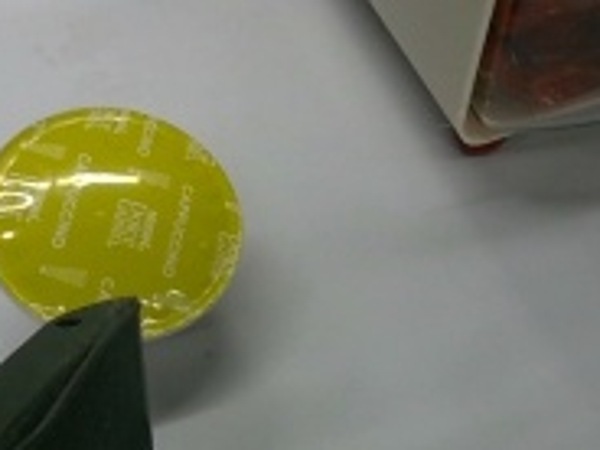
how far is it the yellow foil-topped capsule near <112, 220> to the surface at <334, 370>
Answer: about 6.0cm
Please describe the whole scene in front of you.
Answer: I see a pale, mostly bare surface with a shiny yellow capsule on the left. The dark tip of a gripper reaches in from the lower left, overlapping the edge of the capsule. At the upper right is the corner of a pale object with a clear section showing something reddish inside.
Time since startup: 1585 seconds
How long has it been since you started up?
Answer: 1585 seconds
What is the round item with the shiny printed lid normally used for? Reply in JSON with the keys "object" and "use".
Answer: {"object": "coffee capsule", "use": "making a coffee drink in a capsule machine"}
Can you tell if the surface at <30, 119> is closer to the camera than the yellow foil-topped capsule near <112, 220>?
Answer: no
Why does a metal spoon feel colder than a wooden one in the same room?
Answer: Metal conducts heat away from your hand faster than wood does.
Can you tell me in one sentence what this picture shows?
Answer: A round yellow capsule with cappuccino lettering on its lid sits on a pale surface, with a dark gripper tip at the lower left and part of a pale box-like object at the upper right.
